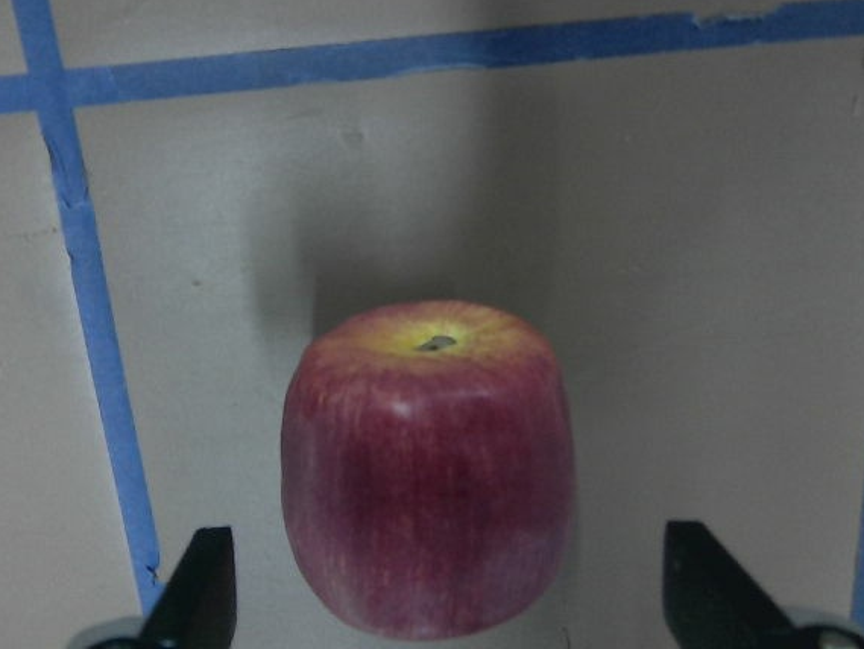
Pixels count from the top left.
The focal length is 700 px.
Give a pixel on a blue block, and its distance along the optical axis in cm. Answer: not in the image
which way in the cam pic up or down so the jaws face the red apple at (425, 467) Answer: up
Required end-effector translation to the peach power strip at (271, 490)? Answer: no peach power strip in view
